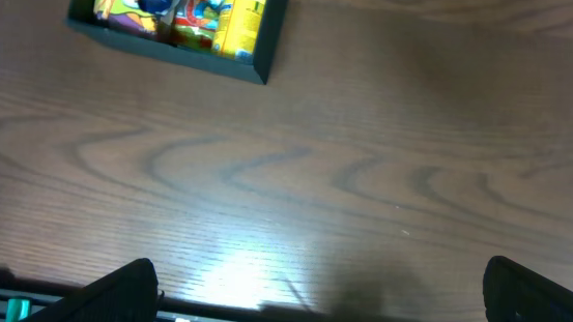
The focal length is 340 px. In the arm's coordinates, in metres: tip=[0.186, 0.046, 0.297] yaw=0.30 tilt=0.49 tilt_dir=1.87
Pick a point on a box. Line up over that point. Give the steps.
Box: pixel (252, 72)
Going straight down, the gripper lands at: (315, 205)
Error right in the picture ≈ -0.072 m
Error up in the picture ≈ 0.148 m
Picture right, in the arm's axes = (cos(yaw), sin(yaw)) = (cos(0.30), sin(0.30)) = (0.955, 0.296)
Picture up, in the arm's axes = (-sin(yaw), cos(yaw)) = (-0.296, 0.955)
Move = error right × picture right + error up × picture up = -0.072 × (0.955, 0.296) + 0.148 × (-0.296, 0.955) = (-0.113, 0.120) m
Goal = tip + move = (0.186, 0.046) + (-0.113, 0.120) = (0.073, 0.166) m
Distance to move = √((-0.113)² + 0.120²) = 0.165 m
Already lined up (within 0.02 m)? 0.165 ≥ 0.02, so no
